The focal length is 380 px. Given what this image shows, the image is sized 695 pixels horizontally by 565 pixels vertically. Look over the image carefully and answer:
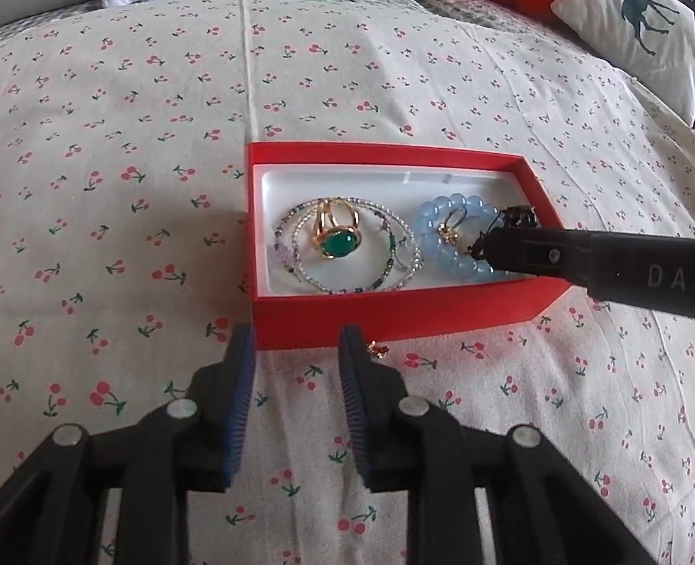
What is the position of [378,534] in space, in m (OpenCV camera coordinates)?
(0.018, 0.115, 0.146)

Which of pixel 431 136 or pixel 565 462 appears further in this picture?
pixel 431 136

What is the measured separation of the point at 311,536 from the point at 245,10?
44.5 centimetres

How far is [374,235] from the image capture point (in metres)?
0.193

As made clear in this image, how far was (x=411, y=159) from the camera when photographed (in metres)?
0.213

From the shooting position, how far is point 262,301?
0.142 metres

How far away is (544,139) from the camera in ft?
1.160

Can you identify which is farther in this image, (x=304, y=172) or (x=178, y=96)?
(x=178, y=96)

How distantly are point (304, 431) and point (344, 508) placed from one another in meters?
0.041

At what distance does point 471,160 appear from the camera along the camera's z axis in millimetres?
221

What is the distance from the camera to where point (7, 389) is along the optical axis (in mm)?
130

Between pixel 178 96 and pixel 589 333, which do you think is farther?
pixel 178 96

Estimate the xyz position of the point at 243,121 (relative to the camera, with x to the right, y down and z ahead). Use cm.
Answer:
(-7.8, -12.4, 26.8)

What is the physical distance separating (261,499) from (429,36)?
0.455m

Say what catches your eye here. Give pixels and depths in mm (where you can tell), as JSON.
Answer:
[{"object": "green stone", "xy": [335, 235], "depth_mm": 169}, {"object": "blue bead bracelet", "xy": [441, 216]}, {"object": "red jewelry box", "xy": [410, 319], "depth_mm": 181}]

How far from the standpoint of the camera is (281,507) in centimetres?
14.3

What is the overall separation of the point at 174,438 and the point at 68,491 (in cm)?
2.5

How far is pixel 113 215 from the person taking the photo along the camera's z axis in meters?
0.202
